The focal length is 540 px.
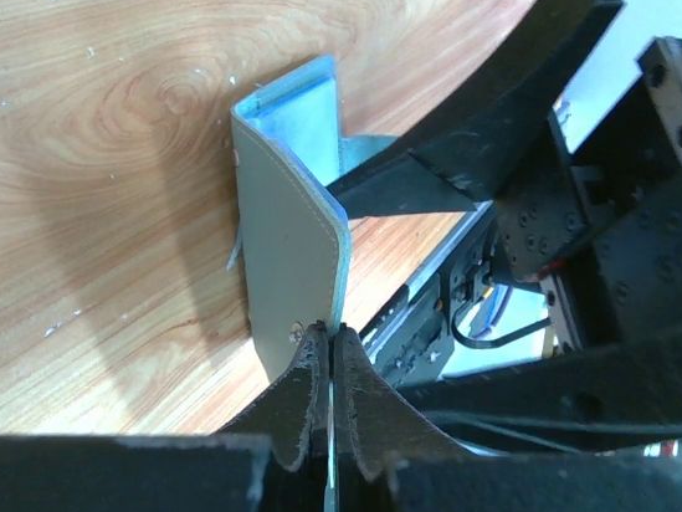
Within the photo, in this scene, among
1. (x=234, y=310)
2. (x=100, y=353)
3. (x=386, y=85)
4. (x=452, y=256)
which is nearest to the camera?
(x=100, y=353)

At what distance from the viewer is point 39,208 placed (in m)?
0.15

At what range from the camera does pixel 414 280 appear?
1.259 feet

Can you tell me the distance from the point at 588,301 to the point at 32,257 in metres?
0.17

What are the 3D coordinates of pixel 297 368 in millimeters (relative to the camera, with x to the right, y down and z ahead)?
(-9, 23, 107)

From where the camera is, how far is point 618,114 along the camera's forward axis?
0.17m

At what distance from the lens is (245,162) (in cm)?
19.0

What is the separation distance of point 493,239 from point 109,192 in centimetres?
36.5

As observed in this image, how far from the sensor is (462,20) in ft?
1.17

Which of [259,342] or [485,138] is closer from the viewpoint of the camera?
[485,138]

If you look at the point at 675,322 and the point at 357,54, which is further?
the point at 357,54

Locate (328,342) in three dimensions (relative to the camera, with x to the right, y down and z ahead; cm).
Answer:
(-0.3, 2.1, 13.0)

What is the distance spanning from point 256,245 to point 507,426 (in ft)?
0.34

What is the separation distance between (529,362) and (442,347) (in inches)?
12.33

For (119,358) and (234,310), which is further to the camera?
(234,310)

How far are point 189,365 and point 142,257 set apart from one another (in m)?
0.05

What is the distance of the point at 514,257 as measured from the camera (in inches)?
8.15

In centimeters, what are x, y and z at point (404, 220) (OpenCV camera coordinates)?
(4.0, -2.3, 34.6)

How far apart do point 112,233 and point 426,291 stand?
0.28m

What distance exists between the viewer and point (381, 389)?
0.10 metres

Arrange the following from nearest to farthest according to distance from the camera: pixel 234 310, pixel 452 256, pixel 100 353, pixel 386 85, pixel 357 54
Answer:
pixel 100 353 < pixel 234 310 < pixel 357 54 < pixel 386 85 < pixel 452 256

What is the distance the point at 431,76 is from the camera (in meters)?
0.33

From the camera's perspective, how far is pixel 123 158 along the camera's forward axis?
0.17m
